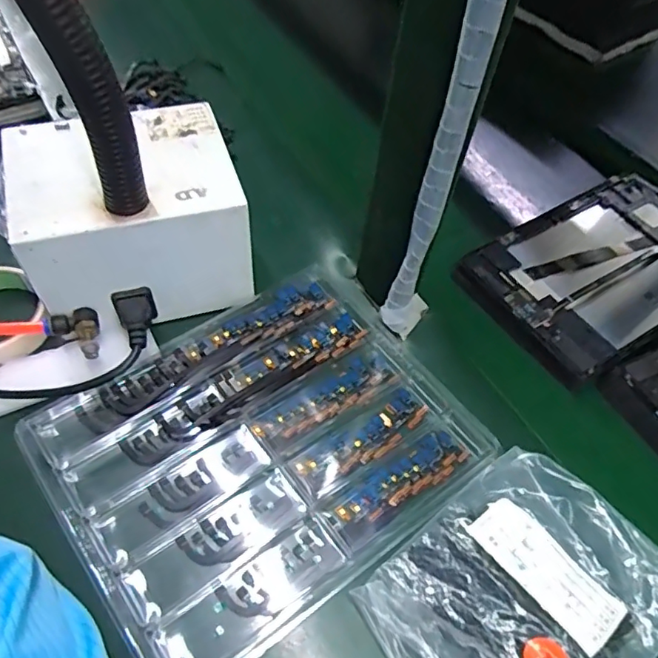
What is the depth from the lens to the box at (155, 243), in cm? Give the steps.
Opposite edges: (3, 214), (249, 214)
Real size across the line of sight ≈ 18.9 cm
Apparent size = 249 - 3 = 246 px
Focal length ≈ 530 px
Depth = focal length · real size / apparent size = 530 · 18.9 / 246 = 40.7 cm
